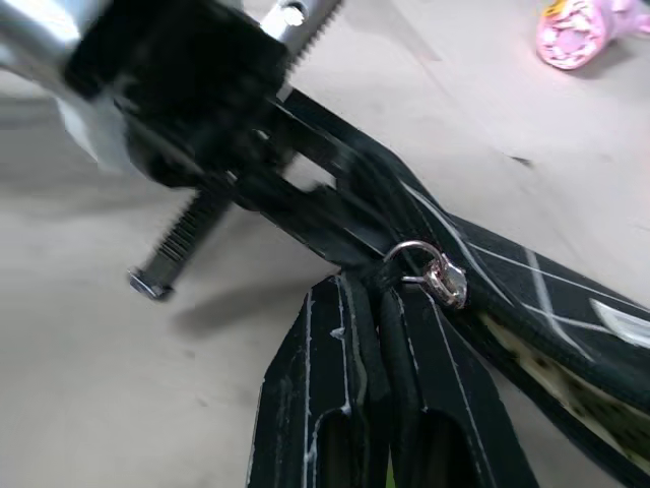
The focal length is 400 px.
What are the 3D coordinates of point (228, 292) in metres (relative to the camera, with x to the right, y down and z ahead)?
(-0.036, 0.019, 0.156)

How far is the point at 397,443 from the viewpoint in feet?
0.198

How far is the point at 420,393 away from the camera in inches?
2.35

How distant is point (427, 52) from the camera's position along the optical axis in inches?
11.95

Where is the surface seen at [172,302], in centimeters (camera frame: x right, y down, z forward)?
(-5.6, 2.2, 15.2)

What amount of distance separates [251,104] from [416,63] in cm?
24.1

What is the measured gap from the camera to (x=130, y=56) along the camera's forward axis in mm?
72

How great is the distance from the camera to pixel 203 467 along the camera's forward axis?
12.2 cm

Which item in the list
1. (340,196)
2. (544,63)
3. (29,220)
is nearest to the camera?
(340,196)

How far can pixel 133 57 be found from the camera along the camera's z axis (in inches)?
2.85

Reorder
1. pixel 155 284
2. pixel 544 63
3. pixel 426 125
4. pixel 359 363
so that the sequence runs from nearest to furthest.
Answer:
pixel 359 363 → pixel 155 284 → pixel 426 125 → pixel 544 63

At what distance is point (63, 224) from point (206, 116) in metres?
0.112

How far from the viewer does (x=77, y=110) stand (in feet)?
0.271

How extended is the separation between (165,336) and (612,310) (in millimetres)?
145

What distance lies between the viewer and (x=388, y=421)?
6.1 centimetres

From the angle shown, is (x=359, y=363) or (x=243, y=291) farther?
(x=243, y=291)

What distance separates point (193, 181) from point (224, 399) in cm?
7.5

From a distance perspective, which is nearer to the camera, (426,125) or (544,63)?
(426,125)

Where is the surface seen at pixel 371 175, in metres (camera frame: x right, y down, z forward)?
(0.013, -0.017, 0.100)

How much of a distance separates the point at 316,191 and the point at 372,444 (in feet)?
0.222

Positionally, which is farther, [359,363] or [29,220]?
[29,220]

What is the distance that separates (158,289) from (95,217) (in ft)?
0.195

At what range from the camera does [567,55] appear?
31.7 cm
